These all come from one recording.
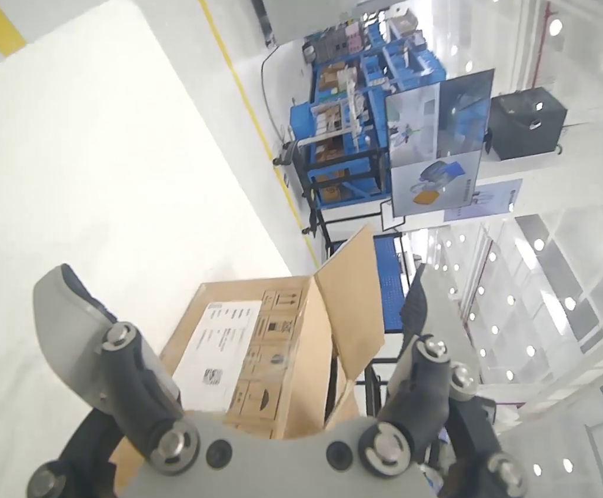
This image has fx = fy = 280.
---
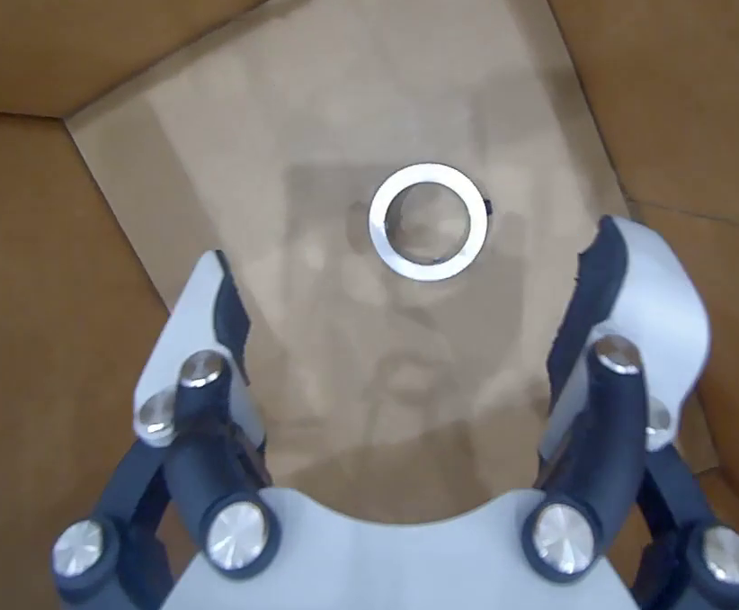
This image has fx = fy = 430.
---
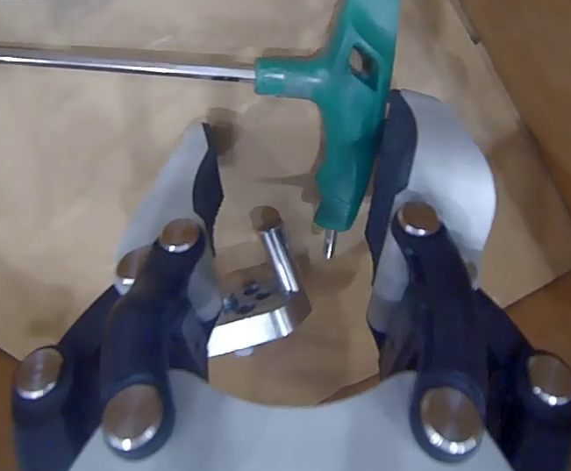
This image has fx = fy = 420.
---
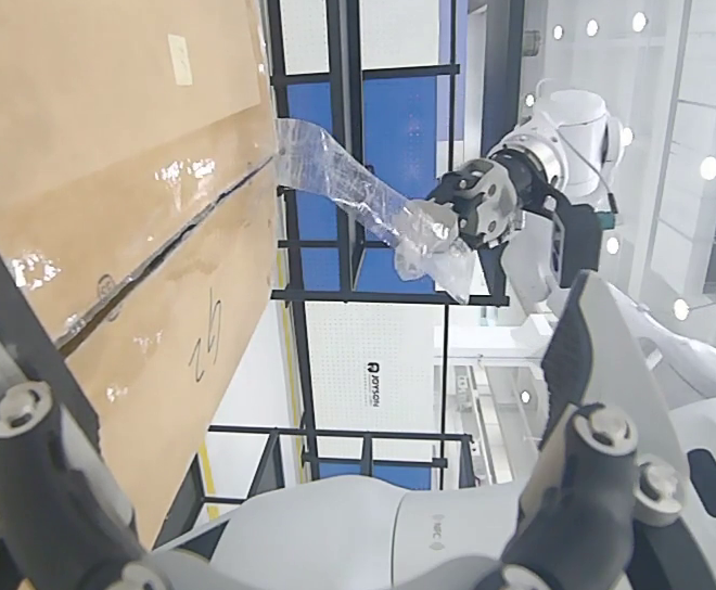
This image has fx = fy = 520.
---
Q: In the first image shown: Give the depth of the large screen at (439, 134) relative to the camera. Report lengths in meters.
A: 2.54
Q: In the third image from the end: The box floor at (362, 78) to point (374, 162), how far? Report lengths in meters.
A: 0.04
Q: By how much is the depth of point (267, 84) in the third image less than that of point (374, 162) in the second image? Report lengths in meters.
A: 0.07
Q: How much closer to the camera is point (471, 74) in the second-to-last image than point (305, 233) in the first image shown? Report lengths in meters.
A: 3.13
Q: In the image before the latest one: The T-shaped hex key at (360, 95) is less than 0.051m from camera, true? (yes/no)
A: No
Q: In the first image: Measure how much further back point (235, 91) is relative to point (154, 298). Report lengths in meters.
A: 1.76
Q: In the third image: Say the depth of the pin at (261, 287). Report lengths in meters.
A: 0.16
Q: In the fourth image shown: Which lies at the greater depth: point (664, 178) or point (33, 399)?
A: point (664, 178)
